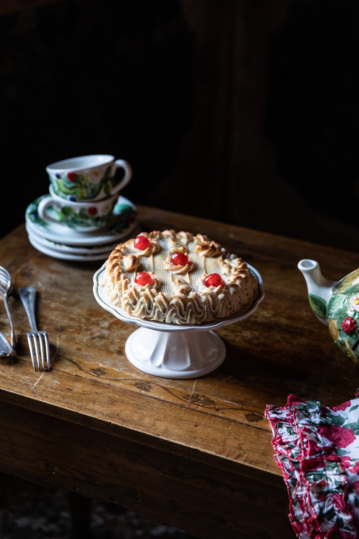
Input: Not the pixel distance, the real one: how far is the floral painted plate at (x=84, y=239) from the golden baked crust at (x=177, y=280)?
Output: It's about 0.325 m.
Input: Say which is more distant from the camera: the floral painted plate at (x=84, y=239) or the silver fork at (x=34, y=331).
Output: I think the floral painted plate.
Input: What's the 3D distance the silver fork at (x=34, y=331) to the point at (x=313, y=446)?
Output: Just about 0.436 m.
